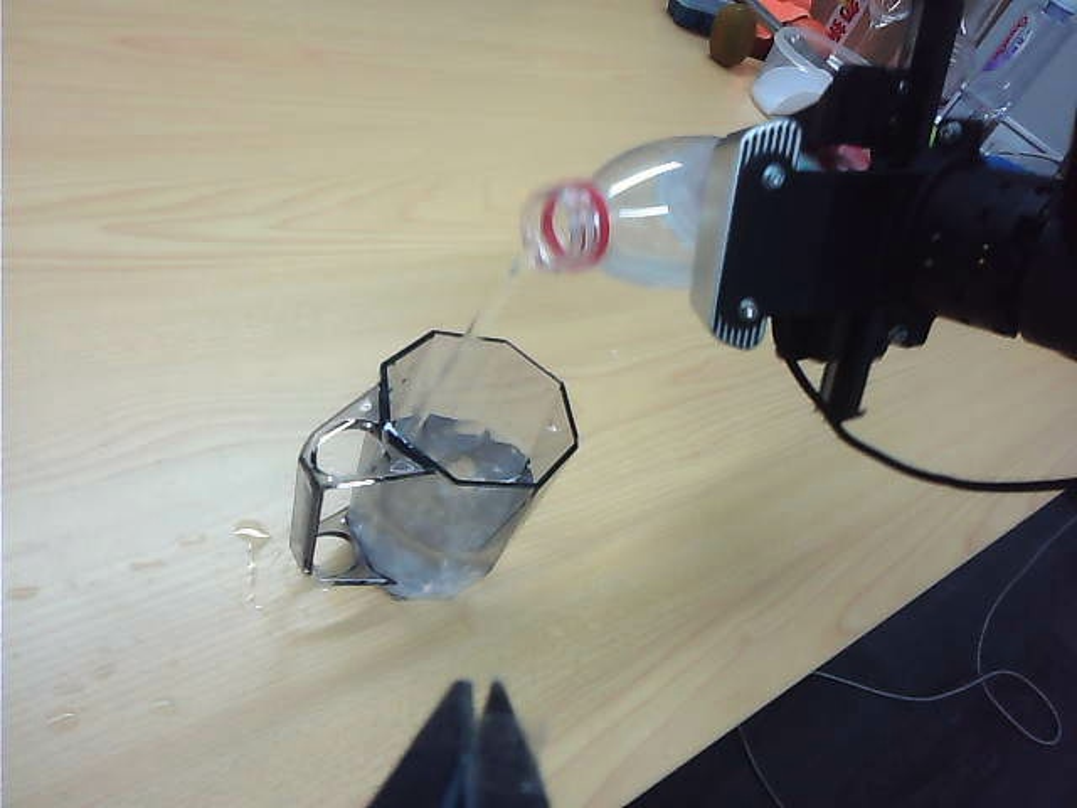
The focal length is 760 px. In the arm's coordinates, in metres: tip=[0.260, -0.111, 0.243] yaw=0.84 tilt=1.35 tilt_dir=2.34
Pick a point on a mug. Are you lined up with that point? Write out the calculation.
Mug: at (453, 489)
Where the gripper would land if lowered vertically: below the image
Error right in the image ≈ 0.007 m
Error up in the image ≈ 0.134 m
Image right, in the arm's axes = (cos(yaw), sin(yaw)) = (cos(0.84), sin(0.84)) = (0.667, 0.745)
Image up, in the arm's axes = (-sin(yaw), cos(yaw)) = (-0.745, 0.667)
Move = error right * image right + error up * image up = 0.007 * (0.667, 0.745) + 0.134 * (-0.745, 0.667) = (-0.095, 0.095) m
Target = tip + move = (0.260, -0.111) + (-0.095, 0.095) = (0.165, -0.016) m
Distance to move = sqrt((-0.095)^2 + 0.095^2) = 0.134 m
Lined up (within 0.02 m)? 0.134 >= 0.02, so no
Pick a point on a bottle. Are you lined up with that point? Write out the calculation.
Bottle: at (647, 202)
Where the gripper would land if lowered vertically: below the image
Error right in the image ≈ 0.054 m
Error up in the image ≈ 0.222 m
Image right, in the arm's axes = (cos(yaw), sin(yaw)) = (cos(0.84), sin(0.84)) = (0.667, 0.745)
Image up, in the arm's axes = (-sin(yaw), cos(yaw)) = (-0.745, 0.667)
Move = error right * image right + error up * image up = 0.054 * (0.667, 0.745) + 0.222 * (-0.745, 0.667) = (-0.129, 0.188) m
Target = tip + move = (0.260, -0.111) + (-0.129, 0.188) = (0.131, 0.077) m
Distance to move = sqrt((-0.129)^2 + 0.188^2) = 0.228 m
Lined up (within 0.02 m)? 0.228 >= 0.02, so no
